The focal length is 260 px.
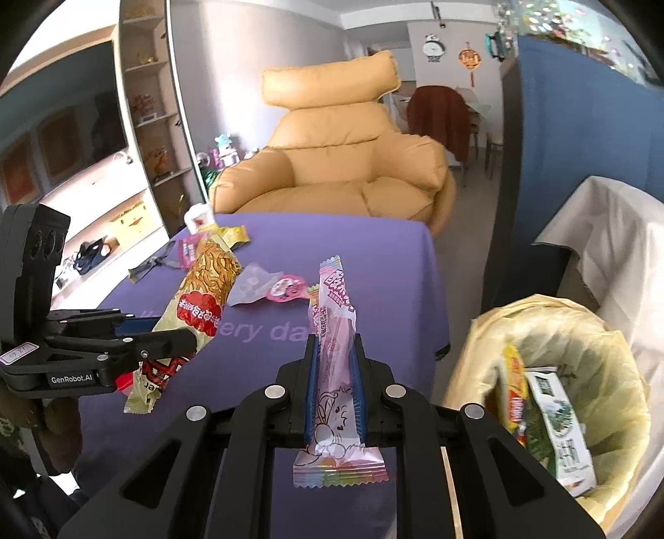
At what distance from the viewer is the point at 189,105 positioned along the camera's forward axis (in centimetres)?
158.8

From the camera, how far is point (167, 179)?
1.486m

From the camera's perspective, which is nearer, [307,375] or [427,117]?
[307,375]

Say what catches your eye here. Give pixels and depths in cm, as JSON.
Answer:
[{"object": "tan armchair", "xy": [345, 166], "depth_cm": 94.0}, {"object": "long pink candy wrapper", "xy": [334, 315], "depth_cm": 11.7}, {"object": "yellow liner", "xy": [490, 344], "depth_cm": 18.7}]

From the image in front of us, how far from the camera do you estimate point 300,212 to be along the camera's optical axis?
2.128 feet

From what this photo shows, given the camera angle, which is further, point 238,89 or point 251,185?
point 238,89

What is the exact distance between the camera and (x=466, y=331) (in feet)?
2.763

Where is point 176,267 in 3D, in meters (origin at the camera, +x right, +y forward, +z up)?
(-0.287, 0.407, 0.022)

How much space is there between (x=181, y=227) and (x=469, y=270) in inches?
81.10

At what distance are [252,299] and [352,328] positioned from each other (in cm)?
23.5

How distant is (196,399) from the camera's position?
0.210m

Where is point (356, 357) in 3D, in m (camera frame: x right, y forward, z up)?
(0.010, 0.100, -0.031)

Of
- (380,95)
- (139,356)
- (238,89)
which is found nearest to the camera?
(139,356)

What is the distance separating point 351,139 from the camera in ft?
3.133

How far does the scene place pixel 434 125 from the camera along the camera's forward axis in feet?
5.260

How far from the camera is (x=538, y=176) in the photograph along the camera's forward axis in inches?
14.52

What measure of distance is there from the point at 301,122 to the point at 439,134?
122.9 cm

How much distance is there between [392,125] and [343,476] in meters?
1.160
